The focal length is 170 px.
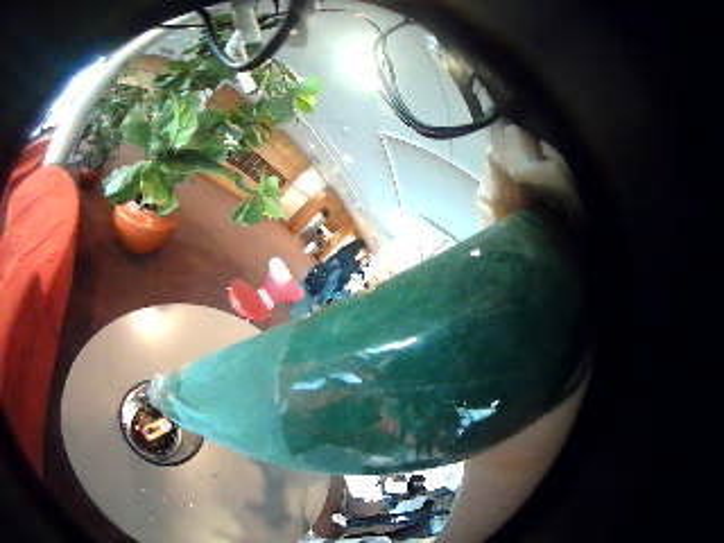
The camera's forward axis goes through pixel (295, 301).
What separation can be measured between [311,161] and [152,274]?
6.197 metres

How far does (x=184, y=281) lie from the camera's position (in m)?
1.547

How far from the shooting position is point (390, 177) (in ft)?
8.521

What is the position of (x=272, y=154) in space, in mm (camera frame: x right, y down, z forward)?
(-743, -4814, 4419)

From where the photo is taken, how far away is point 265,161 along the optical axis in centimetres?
481.4

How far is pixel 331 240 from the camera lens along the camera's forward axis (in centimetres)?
645.7

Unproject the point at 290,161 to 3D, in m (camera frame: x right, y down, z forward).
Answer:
(-0.157, -4.794, 4.758)

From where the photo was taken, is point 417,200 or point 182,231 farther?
point 417,200

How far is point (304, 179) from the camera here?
548.6 centimetres

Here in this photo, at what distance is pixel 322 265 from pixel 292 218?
5.109 m

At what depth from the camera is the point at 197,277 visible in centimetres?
172.8

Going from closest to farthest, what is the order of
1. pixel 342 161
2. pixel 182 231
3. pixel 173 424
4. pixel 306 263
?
pixel 173 424, pixel 182 231, pixel 342 161, pixel 306 263

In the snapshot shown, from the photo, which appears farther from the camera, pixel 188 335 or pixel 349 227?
pixel 349 227

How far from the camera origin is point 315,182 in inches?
221.53

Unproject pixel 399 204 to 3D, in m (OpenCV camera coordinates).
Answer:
(2.333, -2.173, 3.095)

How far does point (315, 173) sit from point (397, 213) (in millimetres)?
3652

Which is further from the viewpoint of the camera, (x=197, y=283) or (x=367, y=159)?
(x=367, y=159)

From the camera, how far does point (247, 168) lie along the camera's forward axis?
4.888 metres

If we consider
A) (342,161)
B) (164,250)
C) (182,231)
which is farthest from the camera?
(342,161)

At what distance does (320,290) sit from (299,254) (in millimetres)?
3307

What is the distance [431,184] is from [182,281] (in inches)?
146.38

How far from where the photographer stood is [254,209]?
161.5 centimetres

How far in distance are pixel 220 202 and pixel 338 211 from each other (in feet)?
14.782
